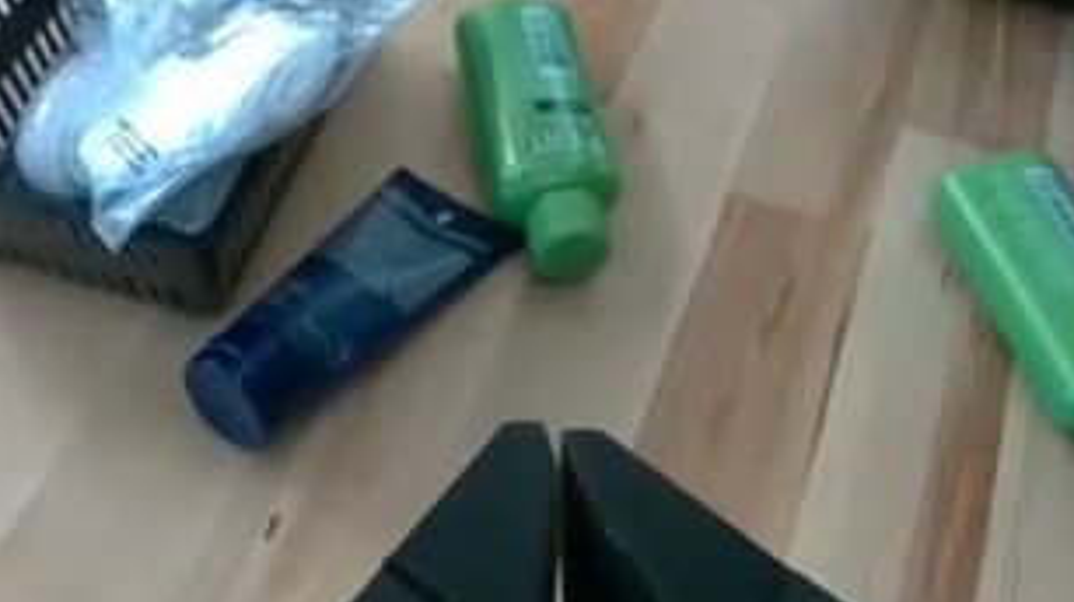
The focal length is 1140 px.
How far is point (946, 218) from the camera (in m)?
0.328
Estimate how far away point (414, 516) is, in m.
0.287
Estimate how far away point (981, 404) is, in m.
0.304
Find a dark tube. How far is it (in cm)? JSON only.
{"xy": [418, 243], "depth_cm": 32.4}
